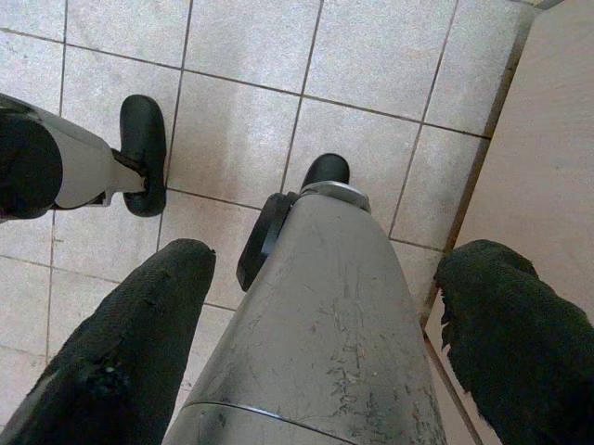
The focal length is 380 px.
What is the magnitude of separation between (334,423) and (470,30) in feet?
1.923

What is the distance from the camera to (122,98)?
0.588 m

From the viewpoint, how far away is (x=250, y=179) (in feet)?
1.995

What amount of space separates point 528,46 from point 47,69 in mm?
699

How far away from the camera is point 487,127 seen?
558mm

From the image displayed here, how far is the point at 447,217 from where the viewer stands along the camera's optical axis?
1.963ft

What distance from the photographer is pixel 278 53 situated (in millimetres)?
559

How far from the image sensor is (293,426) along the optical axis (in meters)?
0.092

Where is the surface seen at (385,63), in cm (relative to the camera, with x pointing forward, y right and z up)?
(54.9, 13.0, 22.6)

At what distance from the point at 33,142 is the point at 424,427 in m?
0.321

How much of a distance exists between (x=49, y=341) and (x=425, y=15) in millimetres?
861

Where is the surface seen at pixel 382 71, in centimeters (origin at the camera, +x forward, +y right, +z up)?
(55.2, 12.7, 21.5)

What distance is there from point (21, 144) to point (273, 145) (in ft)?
1.185

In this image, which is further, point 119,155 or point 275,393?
point 119,155

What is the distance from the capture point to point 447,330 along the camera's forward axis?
0.096 m

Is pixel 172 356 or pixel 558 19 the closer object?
pixel 172 356

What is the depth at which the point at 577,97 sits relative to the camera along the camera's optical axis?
358mm

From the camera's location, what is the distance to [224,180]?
2.010ft

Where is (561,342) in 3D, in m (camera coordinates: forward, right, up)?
(0.061, 0.043, -0.020)

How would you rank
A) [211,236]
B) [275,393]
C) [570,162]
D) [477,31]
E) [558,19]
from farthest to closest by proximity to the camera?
[211,236]
[477,31]
[558,19]
[570,162]
[275,393]

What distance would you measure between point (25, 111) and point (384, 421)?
13.18 inches

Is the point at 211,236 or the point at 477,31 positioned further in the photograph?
the point at 211,236

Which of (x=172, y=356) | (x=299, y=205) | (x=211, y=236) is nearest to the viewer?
(x=172, y=356)
